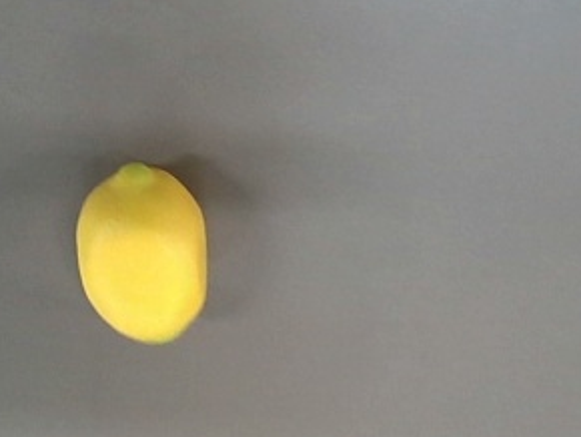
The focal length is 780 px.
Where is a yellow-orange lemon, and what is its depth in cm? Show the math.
Position in the image: (145, 253)
Edge pixels: (142, 163), (142, 341)
Size in the image = 341 - 163 = 178 px
Physical size ≈ 8.8 cm
Distance = focal length * physical size / size in the image = 780 * 8.8 / 178 = 38.6 cm
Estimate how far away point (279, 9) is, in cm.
36.8
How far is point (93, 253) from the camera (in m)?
0.358
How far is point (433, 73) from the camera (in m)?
0.379
